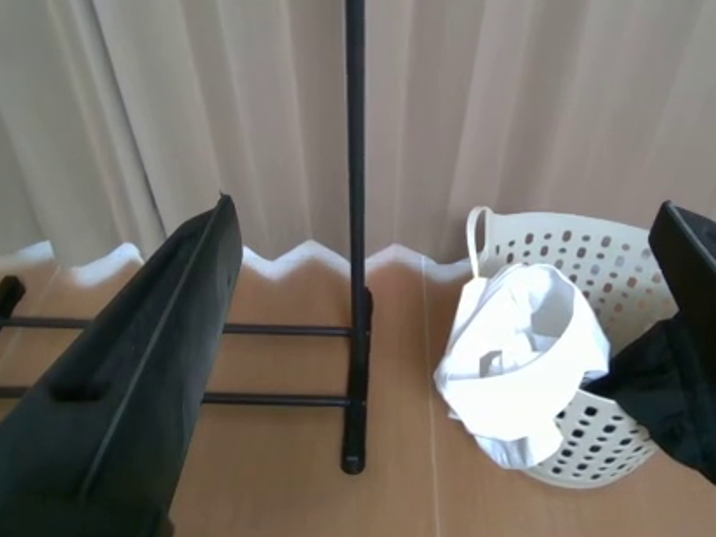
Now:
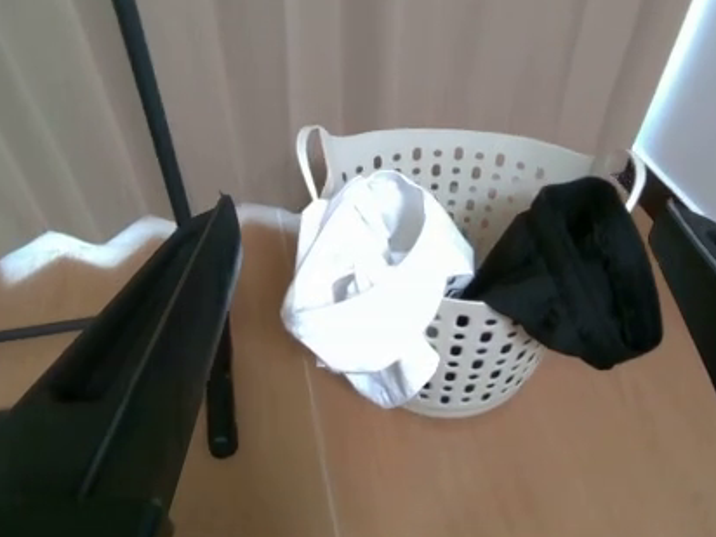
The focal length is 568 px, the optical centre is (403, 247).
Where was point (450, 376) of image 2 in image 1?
[567, 453]
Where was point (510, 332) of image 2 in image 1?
[632, 429]
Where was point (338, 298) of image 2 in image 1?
[483, 370]
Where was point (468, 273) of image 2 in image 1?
[603, 369]
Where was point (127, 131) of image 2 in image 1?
[313, 171]
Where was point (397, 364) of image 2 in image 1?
[524, 439]
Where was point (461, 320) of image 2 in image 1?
[589, 410]
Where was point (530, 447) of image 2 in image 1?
[630, 533]
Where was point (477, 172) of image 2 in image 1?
[620, 261]
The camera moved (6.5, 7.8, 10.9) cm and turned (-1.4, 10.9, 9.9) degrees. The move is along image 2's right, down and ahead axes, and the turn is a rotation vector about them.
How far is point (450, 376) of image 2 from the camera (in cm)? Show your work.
Same point in image 1: (567, 453)
Lens distortion: small
With the camera's turn undone = (567, 453) rotated by (1.4, -10.9, -9.9) degrees = (484, 409)
Shift in x = 484 − 450 = 34 px
Pixels from centre = 484 − 403 = 81 px
Depth = (focal length × move right − pixels from centre × move ahead) / shift = (568 × 6.5 − 81 × 10.9) / 34 = (3692 − 882.9) / 34 = 2809.1 / 34 = 82.6 cm
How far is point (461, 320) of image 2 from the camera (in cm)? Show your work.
Same point in image 1: (589, 410)
Lens distortion: small
With the camera's turn undone = (589, 410) rotated by (1.4, -10.9, -9.9) degrees = (497, 365)
Shift in y = 365 − 320 = 45 px
Pixels from centre = 365 − 247 = 118 px
Depth = (focal length × move down − pixels from centre × move ahead) / shift = (568 × 7.8 − 118 × 10.9) / 45 = (4430.4 − 1286.2) / 45 = 3144.2 / 45 = 69.9 cm
